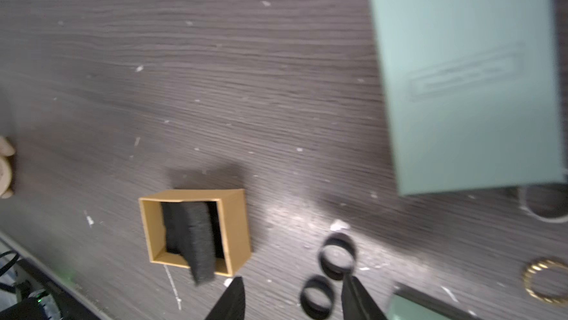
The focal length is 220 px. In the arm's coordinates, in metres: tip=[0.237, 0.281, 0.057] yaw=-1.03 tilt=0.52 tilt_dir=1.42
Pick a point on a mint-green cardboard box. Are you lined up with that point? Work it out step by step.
Mint-green cardboard box: pixel (465, 22)
Going straight down, the gripper lands at: (329, 239)
Offset right in the image ≈ 0.054 m
Offset up in the image ≈ 0.098 m
Image right, in the arm's axes = (cos(yaw), sin(yaw)) = (cos(-1.03), sin(-1.03)) = (0.515, -0.857)
Image up, in the arm's axes = (-sin(yaw), cos(yaw)) = (0.857, 0.515)
Move = offset right × image right + offset up × image up = 0.054 × (0.515, -0.857) + 0.098 × (0.857, 0.515) = (0.112, 0.004) m
Goal = tip + move = (0.237, 0.281) + (0.112, 0.004) = (0.349, 0.285) m
Distance to move = √(0.112² + 0.004²) = 0.112 m
Lined up (within 0.02 m)? 0.112 ≥ 0.02, so no
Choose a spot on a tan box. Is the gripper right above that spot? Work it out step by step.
Tan box: pixel (229, 198)
Going straight down, the gripper lands at: (329, 239)
Offset right in the image ≈ -0.063 m
Offset up in the image ≈ 0.021 m
Image right, in the arm's axes = (cos(yaw), sin(yaw)) = (cos(-1.03), sin(-1.03)) = (0.515, -0.857)
Image up, in the arm's axes = (-sin(yaw), cos(yaw)) = (0.857, 0.515)
Move = offset right × image right + offset up × image up = -0.063 × (0.515, -0.857) + 0.021 × (0.857, 0.515) = (-0.014, 0.065) m
Goal = tip + move = (0.237, 0.281) + (-0.014, 0.065) = (0.223, 0.346) m
Distance to move = √((-0.014)² + 0.065²) = 0.066 m
Lined up (within 0.02 m)? 0.066 ≥ 0.02, so no
